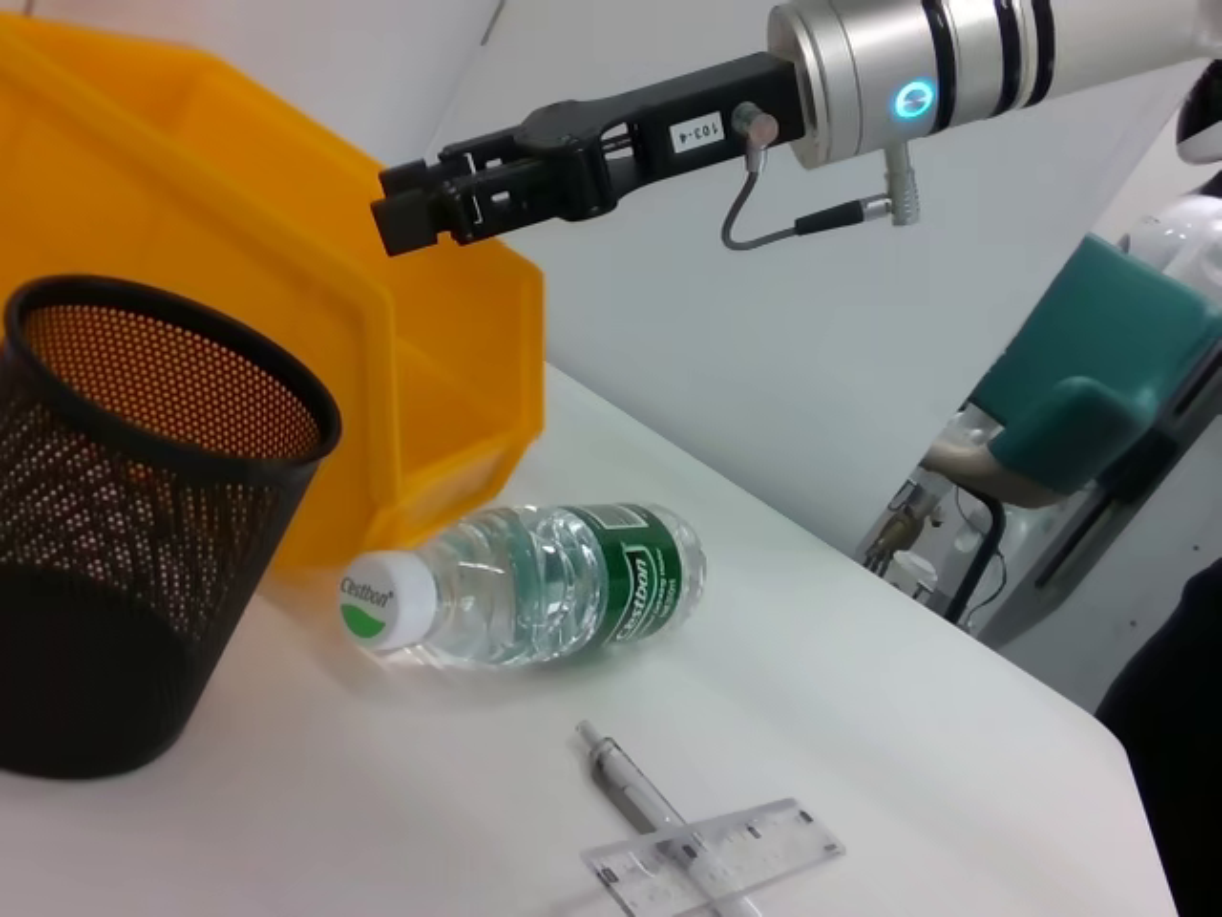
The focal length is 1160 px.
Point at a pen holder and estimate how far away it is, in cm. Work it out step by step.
Position in the image: (142, 396)
Endpoints: (169, 295), (169, 746)
Span in pixels = 746 - 295 = 451 px
Actual span: about 12.2 cm
Distance from the camera = focal length * actual span / span in pixels = 1160 * 12.2 / 451 = 31.4 cm
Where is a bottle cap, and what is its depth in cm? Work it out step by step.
Position in the image: (388, 587)
Endpoints: (340, 600), (438, 600)
Span in pixels = 438 - 340 = 98 px
Actual span: about 3.1 cm
Distance from the camera = focal length * actual span / span in pixels = 1160 * 3.1 / 98 = 36.7 cm
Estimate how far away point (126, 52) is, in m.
0.460
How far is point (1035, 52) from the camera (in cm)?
38.0
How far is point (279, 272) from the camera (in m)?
0.375
